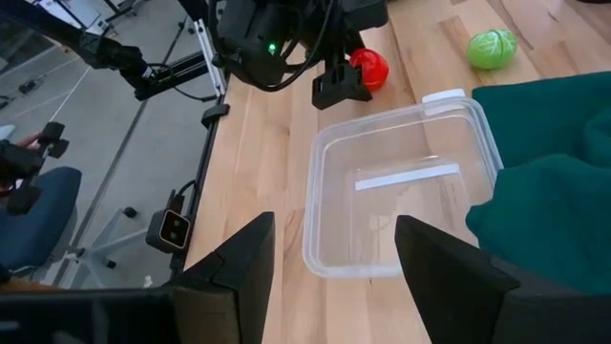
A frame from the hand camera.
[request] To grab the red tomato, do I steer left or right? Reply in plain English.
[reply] With the gripper as reference, the red tomato sits to the right.
